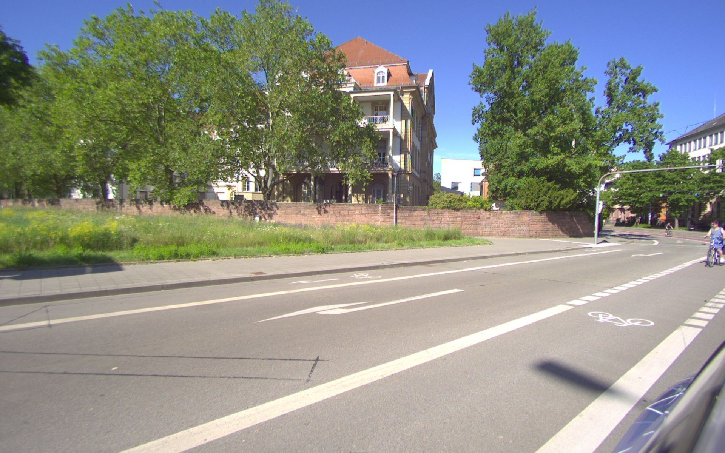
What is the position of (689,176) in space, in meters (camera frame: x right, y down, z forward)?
(63.00, -8.37, 71.19)

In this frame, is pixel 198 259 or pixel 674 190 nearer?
pixel 198 259

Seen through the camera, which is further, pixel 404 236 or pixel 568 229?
pixel 568 229

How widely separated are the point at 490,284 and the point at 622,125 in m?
30.0

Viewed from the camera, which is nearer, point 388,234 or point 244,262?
point 244,262

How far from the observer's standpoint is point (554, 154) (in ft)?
108

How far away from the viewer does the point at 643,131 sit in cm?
3042

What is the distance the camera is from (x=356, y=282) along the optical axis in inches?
357

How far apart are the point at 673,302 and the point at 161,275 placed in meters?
10.8

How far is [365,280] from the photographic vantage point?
31.3ft

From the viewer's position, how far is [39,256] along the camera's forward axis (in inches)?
365

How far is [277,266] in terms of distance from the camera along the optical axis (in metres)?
10.6

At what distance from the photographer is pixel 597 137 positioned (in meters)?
34.8

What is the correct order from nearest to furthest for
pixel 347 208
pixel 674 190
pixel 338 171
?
pixel 347 208 → pixel 338 171 → pixel 674 190

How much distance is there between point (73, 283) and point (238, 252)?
5047 millimetres

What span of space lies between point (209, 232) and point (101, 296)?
696 centimetres

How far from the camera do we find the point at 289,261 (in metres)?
11.7

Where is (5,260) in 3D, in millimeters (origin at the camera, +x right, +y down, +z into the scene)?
(-8290, 863, 8836)

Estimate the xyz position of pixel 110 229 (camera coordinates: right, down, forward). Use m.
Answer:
(-7.69, 0.22, 11.69)

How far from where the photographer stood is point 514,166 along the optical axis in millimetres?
34991

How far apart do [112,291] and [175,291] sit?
1137 mm

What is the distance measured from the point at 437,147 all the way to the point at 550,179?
46.1 m

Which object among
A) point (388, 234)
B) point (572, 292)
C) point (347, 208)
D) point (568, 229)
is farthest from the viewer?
point (568, 229)
